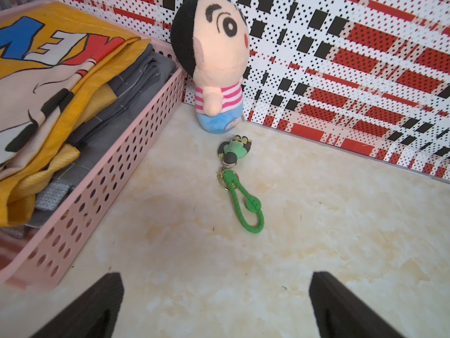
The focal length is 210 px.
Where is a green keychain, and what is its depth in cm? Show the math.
Position in the image: (234, 149)
Opposite edges: (231, 139), (245, 228)
Apparent span = sqrt((245 - 231)^2 + (228 - 139)^2) = 90 px
Physical span ≈ 12.9 cm
Depth = focal length * physical span / apparent span = 210 * 12.9 / 90 = 30.1 cm
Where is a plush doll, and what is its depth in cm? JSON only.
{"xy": [209, 27], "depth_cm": 23.8}
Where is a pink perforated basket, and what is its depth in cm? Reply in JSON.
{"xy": [29, 259], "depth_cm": 13.8}
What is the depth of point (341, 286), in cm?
8.4
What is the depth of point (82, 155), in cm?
20.3
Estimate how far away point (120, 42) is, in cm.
27.1
